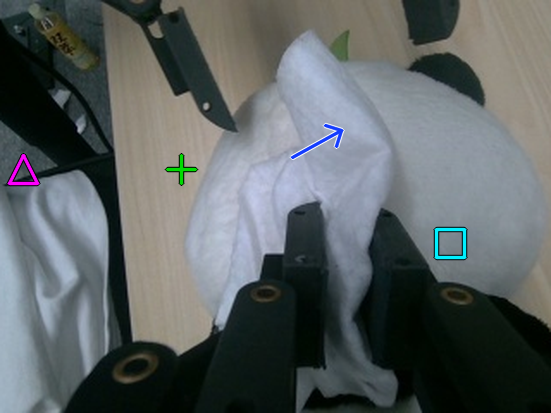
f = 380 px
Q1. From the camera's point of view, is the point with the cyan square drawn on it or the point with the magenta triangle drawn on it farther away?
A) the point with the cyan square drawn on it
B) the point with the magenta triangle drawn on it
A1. B

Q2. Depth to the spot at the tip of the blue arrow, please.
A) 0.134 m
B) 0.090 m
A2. B

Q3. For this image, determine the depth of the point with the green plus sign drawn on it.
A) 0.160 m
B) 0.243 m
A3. B

